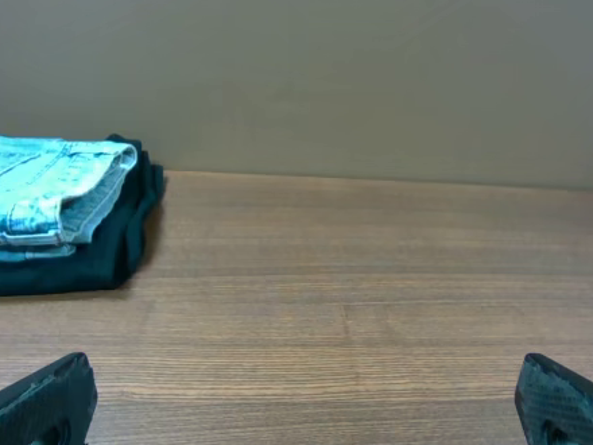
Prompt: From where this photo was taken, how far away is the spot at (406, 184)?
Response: 63.3 centimetres

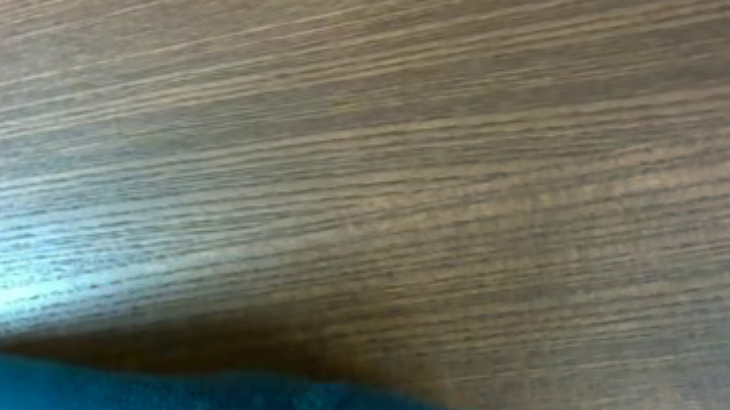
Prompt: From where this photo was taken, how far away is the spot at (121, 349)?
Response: 19.9 centimetres

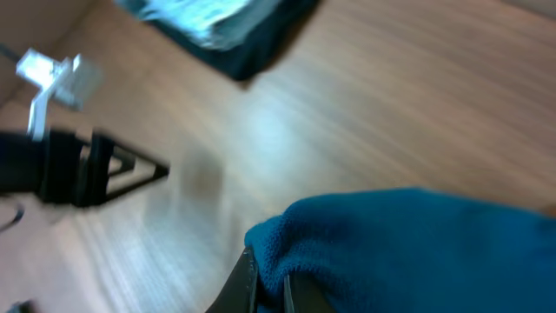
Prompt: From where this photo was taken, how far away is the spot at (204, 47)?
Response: 40.2 centimetres

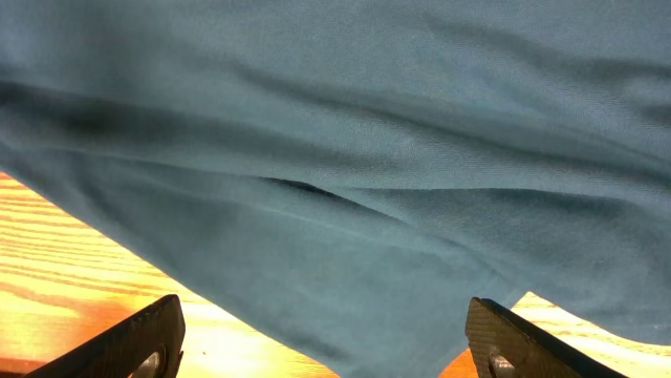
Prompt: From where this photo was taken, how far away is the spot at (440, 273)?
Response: 24.7 centimetres

